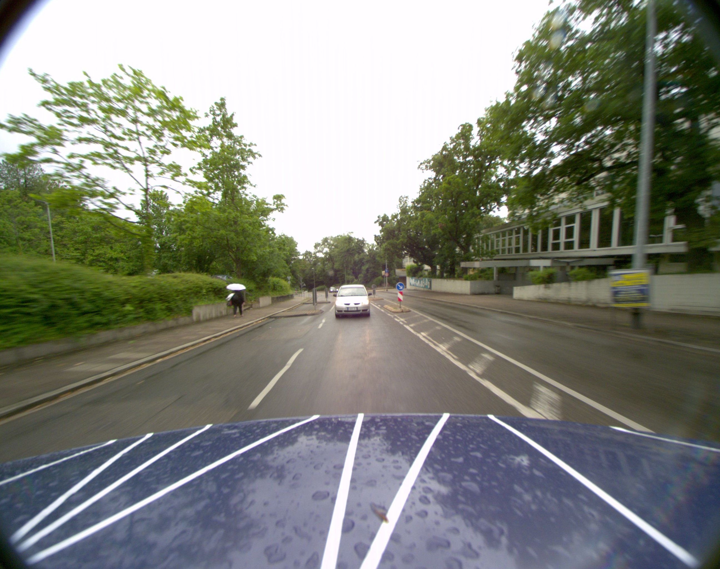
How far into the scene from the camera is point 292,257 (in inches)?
2829

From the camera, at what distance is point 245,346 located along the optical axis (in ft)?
24.3

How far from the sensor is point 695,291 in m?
7.64

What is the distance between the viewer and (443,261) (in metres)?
27.7

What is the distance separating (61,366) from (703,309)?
16.7m

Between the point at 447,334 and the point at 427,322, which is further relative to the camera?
the point at 427,322

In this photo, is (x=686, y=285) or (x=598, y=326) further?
(x=686, y=285)

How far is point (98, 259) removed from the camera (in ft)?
115

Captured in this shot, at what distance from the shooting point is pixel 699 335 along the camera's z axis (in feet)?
19.4

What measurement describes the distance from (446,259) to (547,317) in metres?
20.5

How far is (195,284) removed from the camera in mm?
11643

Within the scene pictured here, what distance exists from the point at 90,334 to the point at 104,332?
1.06 ft

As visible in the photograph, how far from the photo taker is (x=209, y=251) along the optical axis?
33.4 m

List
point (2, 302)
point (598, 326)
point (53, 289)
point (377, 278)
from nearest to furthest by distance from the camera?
point (2, 302) < point (53, 289) < point (598, 326) < point (377, 278)

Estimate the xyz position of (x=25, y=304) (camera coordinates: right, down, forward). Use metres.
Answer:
(-7.15, 0.36, 5.38)

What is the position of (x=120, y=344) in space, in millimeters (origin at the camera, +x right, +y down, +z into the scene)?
(-7016, 1657, 7373)

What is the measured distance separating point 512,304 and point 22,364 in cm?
1715

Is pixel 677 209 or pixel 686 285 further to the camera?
pixel 677 209

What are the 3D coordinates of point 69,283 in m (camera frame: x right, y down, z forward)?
(-7.37, -0.11, 6.39)

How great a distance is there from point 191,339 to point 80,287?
2933 millimetres

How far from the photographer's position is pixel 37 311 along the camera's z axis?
5.75m

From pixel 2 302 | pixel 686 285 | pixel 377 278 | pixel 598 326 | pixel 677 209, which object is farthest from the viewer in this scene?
pixel 377 278

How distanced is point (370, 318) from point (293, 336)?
164 inches
